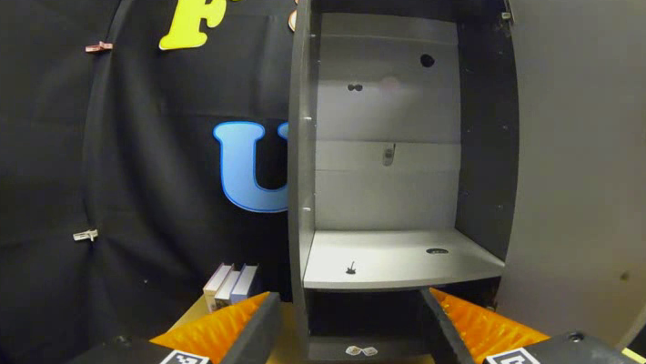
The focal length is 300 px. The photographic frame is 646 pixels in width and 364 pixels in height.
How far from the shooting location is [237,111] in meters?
0.836

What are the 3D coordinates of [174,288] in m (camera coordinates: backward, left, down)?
(-0.918, 0.556, 0.458)

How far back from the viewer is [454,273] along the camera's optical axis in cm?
42.9

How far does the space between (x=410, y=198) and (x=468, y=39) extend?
47.3cm

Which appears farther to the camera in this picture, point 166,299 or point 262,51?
point 166,299

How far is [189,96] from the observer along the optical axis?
81.9 centimetres

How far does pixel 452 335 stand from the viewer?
96 mm

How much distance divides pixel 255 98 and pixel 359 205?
0.477 meters

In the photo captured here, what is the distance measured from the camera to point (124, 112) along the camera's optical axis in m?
0.808

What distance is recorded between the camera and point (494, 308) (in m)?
0.429

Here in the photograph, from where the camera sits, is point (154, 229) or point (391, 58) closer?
point (391, 58)

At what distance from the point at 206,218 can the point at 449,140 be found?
0.761m

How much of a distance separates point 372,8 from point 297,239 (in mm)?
608

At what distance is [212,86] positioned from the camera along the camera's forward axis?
2.691 feet

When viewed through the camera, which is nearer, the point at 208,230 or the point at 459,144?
the point at 459,144

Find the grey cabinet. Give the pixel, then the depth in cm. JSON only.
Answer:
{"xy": [397, 262], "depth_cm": 50.3}

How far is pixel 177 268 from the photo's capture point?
90.9cm

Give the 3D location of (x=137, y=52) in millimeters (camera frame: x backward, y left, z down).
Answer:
(-776, 668, -490)
